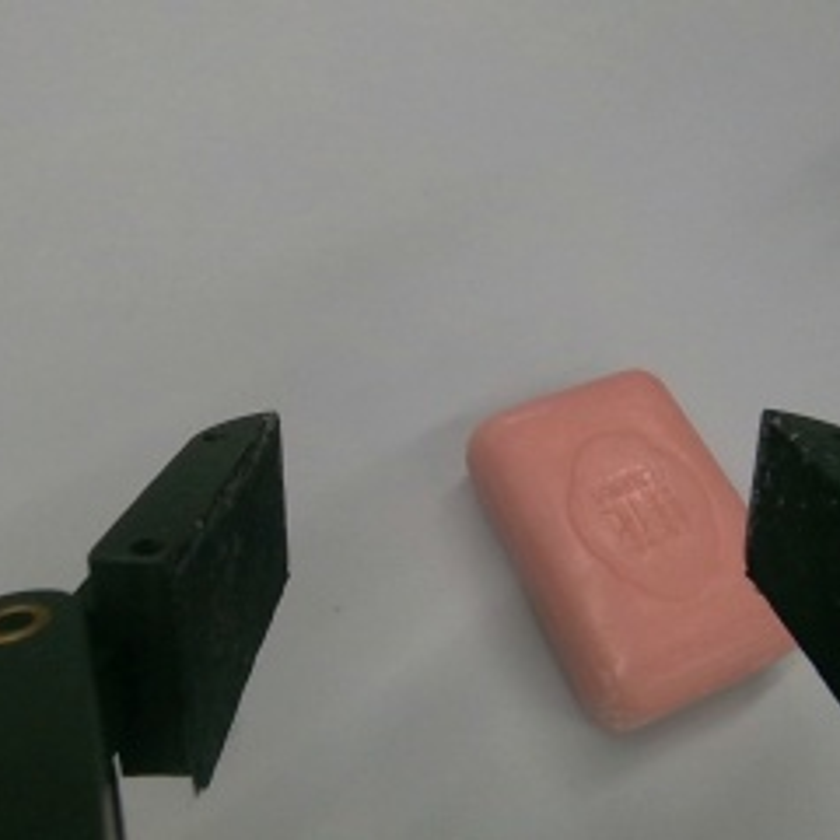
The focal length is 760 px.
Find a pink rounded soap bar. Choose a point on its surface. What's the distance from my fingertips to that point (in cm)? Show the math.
Where the fingertips would meet: at (502, 470), depth ~ 11.4 cm
Pink rounded soap bar: at (631, 540), depth ~ 16.7 cm
Ahead = object depth - fingertip depth = 16.7 - 11.4 = 5.3 cm
Right of the fingertips ~ 3.3 cm
Down from the fingertips ~ 1.9 cm
Distance = sqrt(ahead**2 + right**2 + down**2) = sqrt(5.3**2 + 3.3**2 + 1.9**2) = 6.5 cm
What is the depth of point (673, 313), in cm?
23.6
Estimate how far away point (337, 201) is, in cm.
25.5
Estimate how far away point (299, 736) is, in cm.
16.9
